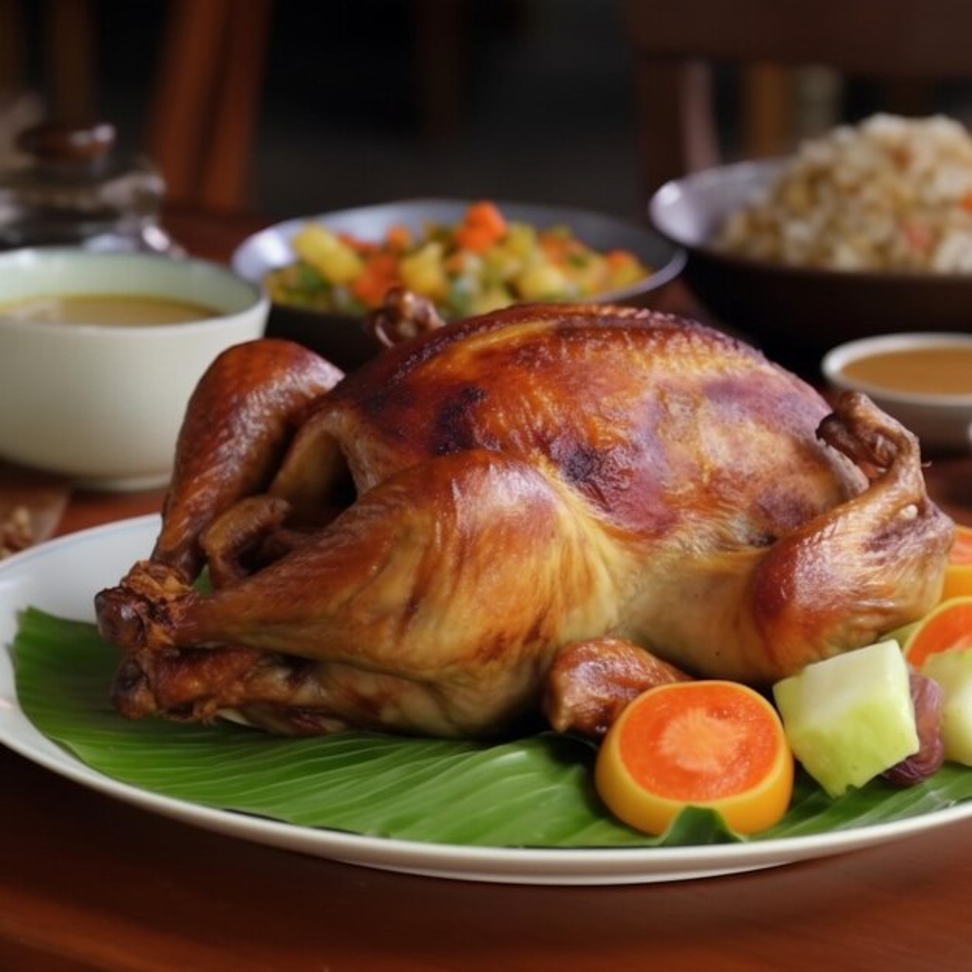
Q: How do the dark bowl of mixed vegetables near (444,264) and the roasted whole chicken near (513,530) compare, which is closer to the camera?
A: roasted whole chicken
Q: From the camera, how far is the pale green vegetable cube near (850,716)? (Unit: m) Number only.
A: 0.89
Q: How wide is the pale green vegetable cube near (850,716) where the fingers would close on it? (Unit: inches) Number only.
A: 2
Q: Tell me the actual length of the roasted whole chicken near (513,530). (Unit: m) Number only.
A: 0.29
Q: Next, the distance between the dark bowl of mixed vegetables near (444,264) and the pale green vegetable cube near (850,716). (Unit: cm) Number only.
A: 52
